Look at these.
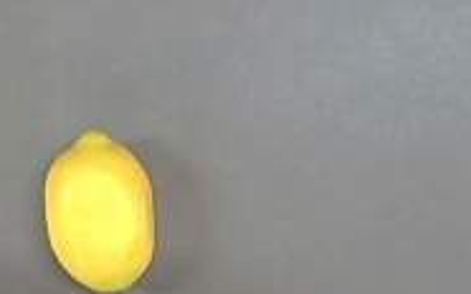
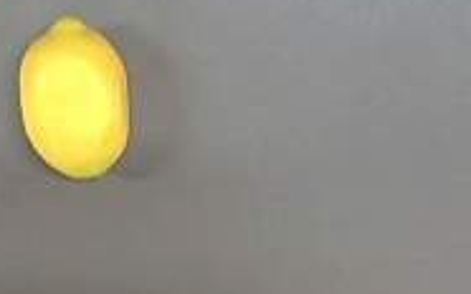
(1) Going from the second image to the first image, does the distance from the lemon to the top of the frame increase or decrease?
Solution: increase
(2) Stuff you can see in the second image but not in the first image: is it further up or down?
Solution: down
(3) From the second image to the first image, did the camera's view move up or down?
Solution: up
